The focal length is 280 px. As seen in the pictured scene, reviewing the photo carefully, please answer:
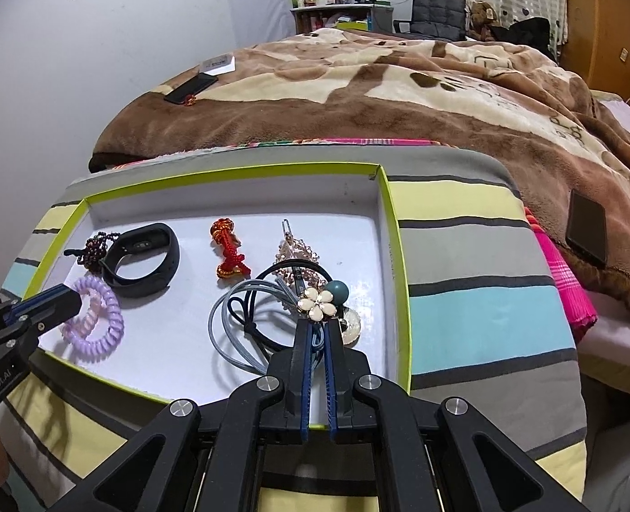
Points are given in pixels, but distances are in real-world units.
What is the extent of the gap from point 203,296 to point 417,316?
0.401 ft

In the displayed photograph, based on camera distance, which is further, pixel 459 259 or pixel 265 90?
pixel 265 90

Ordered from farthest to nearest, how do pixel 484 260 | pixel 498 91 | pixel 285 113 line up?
pixel 498 91 > pixel 285 113 > pixel 484 260

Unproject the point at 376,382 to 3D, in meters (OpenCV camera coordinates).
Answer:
(0.019, 0.038, 0.077)

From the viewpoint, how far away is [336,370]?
0.277 feet

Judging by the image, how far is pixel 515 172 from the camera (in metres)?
0.301

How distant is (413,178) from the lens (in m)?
0.210

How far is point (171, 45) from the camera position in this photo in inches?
43.13

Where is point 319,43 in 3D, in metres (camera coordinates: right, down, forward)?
(0.017, -0.872, 0.899)

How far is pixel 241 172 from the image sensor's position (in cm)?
18.6

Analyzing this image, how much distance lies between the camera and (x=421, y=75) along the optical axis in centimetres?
53.5

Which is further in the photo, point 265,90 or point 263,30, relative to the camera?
point 263,30

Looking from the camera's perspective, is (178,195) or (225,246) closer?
(225,246)

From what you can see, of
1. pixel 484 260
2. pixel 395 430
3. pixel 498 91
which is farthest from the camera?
pixel 498 91

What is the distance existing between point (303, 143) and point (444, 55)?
3.014 feet

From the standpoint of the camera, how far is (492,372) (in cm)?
10.9

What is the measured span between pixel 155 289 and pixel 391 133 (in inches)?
15.82

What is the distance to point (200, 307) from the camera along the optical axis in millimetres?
151

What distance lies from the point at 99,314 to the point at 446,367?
0.724 ft

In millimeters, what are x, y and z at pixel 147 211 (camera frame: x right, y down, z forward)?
(-147, -40, 211)

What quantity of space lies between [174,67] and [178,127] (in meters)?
1.211

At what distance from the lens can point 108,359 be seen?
0.131 metres

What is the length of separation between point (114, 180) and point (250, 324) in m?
0.294
